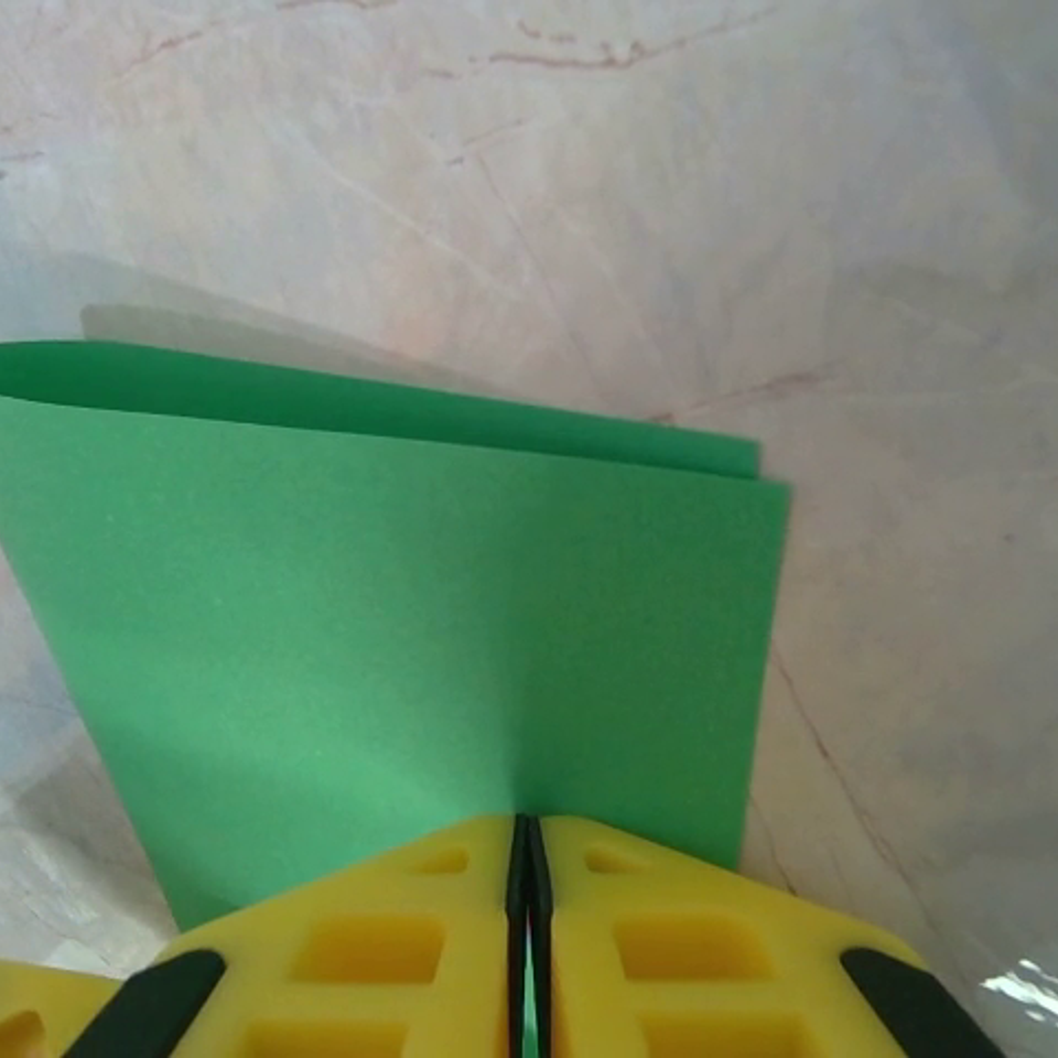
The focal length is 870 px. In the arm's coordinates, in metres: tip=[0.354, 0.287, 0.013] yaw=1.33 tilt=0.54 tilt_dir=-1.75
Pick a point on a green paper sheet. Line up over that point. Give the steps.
Green paper sheet: pixel (355, 616)
Going straight down, the gripper lands at: (535, 848)
Gap right in the image ~ -0.020 m
Gap up in the image ~ 0.025 m
Image right, in the arm's axes = (cos(yaw), sin(yaw)) = (cos(1.33), sin(1.33)) = (0.238, 0.971)
Image up, in the arm's axes = (-sin(yaw), cos(yaw)) = (-0.971, 0.238)
Move = gap right * image right + gap up * image up = -0.020 * (0.238, 0.971) + 0.025 * (-0.971, 0.238) = (-0.029, -0.013) m
New position = tip + move = (0.354, 0.287) + (-0.029, -0.013) = (0.325, 0.274) m
Distance to move = sqrt((-0.029)**2 + (-0.013)**2) = 0.032 m
Lined up before moving (within 0.02 m)? 0.032 >= 0.02, so no
